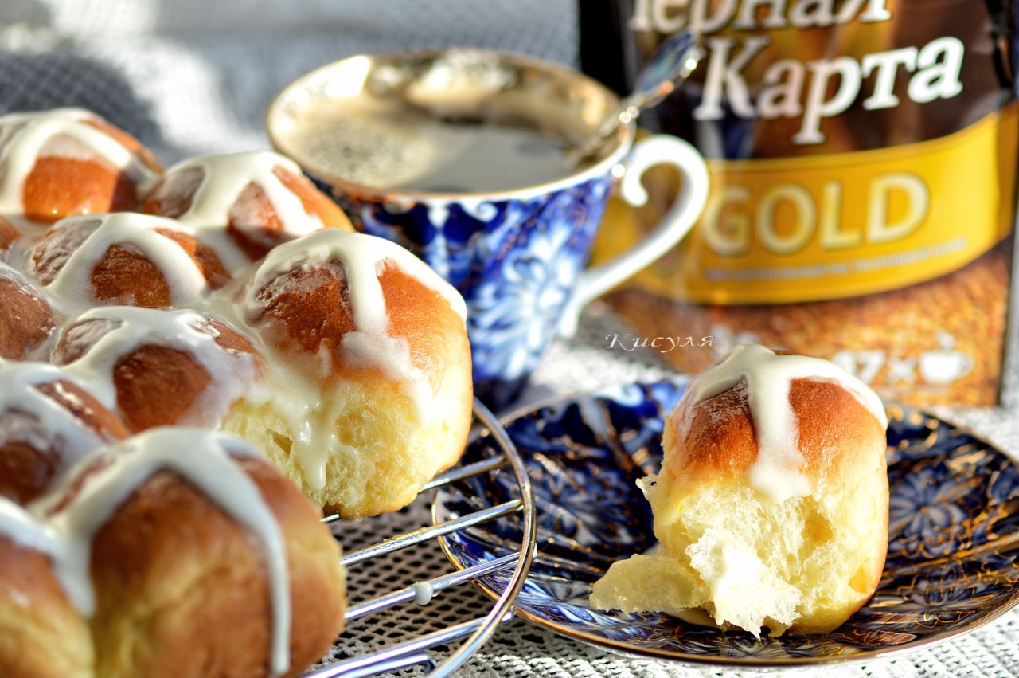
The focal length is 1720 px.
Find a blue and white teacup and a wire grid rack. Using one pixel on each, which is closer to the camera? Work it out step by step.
Blue and white teacup: pixel (484, 183), depth: about 42.2 cm
Wire grid rack: pixel (411, 589), depth: about 32.2 cm
Compare the depths: 32.2 < 42.2
Closer: wire grid rack
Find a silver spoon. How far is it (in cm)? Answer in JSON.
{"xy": [645, 90], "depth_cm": 42.6}
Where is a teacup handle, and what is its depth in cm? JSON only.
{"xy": [658, 234], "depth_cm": 44.1}
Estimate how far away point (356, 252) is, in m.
0.340
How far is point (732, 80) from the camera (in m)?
0.423
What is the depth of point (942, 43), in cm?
41.1
